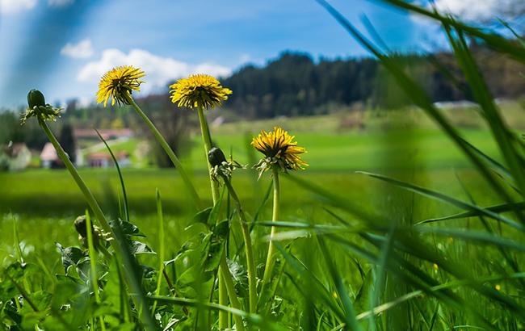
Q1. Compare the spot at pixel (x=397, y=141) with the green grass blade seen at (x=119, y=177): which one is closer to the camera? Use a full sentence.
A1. Weighing the spot at pixel (x=397, y=141) against the green grass blade seen at (x=119, y=177) for camera distance, the nearer is the spot at pixel (x=397, y=141).

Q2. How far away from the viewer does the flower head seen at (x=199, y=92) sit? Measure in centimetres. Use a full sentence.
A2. From the lens, the flower head seen at (x=199, y=92) is about 59.8cm away.

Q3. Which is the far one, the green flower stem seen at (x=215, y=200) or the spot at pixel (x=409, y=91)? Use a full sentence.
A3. Of the two, the green flower stem seen at (x=215, y=200) and the spot at pixel (x=409, y=91), the farther is the green flower stem seen at (x=215, y=200).

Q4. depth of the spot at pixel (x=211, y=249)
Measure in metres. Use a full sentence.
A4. The camera is separated from the spot at pixel (x=211, y=249) by 0.526m.

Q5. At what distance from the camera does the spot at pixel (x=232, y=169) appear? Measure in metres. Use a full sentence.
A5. In this image, the depth of the spot at pixel (x=232, y=169) is roughly 0.544m.

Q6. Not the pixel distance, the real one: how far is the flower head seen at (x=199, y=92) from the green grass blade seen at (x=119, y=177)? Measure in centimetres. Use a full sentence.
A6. From the flower head seen at (x=199, y=92) to the green grass blade seen at (x=119, y=177) it is 8.0cm.

